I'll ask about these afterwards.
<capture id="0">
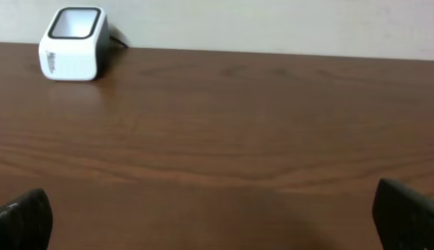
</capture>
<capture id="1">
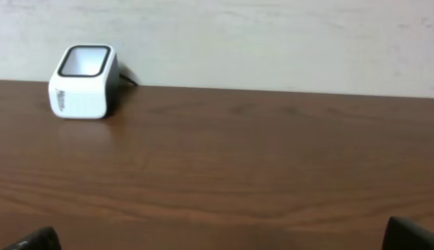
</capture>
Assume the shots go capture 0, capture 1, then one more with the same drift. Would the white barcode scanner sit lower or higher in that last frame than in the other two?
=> lower
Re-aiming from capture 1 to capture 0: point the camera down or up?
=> down
